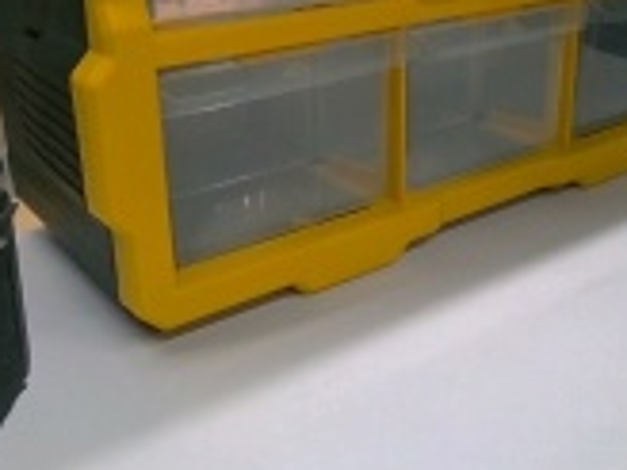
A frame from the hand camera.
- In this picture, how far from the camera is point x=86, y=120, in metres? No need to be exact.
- around 0.29 metres
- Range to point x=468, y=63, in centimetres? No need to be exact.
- around 39 centimetres
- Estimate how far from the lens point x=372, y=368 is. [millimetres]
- around 312 millimetres
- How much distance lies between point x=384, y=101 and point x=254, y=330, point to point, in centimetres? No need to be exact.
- around 11 centimetres
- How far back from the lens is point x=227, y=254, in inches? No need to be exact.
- around 13 inches
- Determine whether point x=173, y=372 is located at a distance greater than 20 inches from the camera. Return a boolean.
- false
